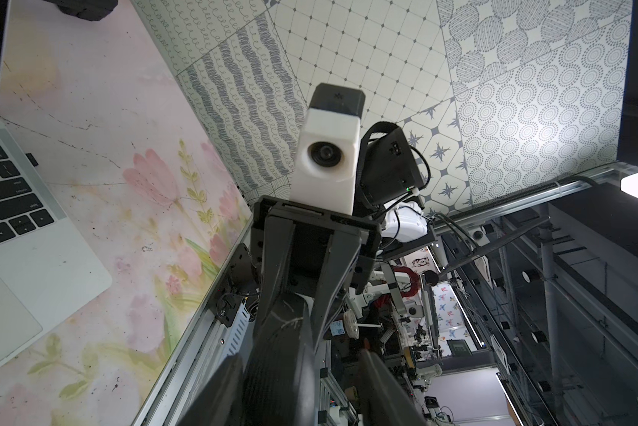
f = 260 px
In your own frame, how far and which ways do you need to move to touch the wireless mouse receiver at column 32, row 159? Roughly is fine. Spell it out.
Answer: left by thirty-one centimetres / up by two centimetres / forward by twenty-four centimetres
